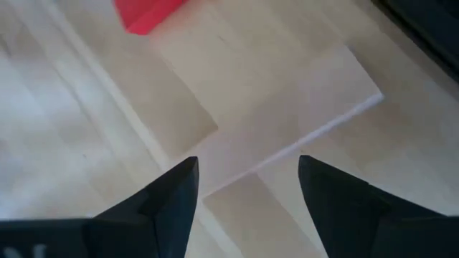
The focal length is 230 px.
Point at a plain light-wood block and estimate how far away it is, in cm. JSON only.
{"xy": [335, 92], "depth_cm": 11.3}
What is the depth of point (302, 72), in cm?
11.8
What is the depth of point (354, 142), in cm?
11.3
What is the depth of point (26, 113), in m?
0.250
